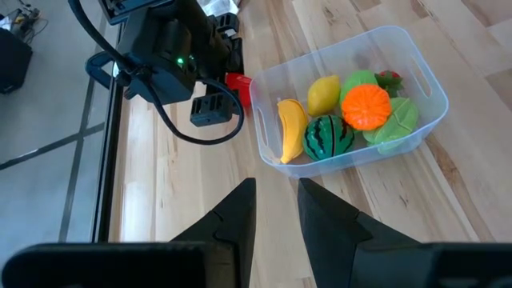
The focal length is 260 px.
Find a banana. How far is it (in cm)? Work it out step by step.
Location: (291, 130)
Edge pixels: (292, 99), (295, 157)
Span in pixels = sqrt((295 - 292)^2 + (157 - 99)^2) = 58 px
Real span ≈ 7.9 cm
Depth = focal length * real span / span in pixels = 260 * 7.9 / 58 = 35.4 cm
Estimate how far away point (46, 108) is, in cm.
241.6
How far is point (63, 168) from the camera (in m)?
1.977
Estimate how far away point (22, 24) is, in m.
3.329
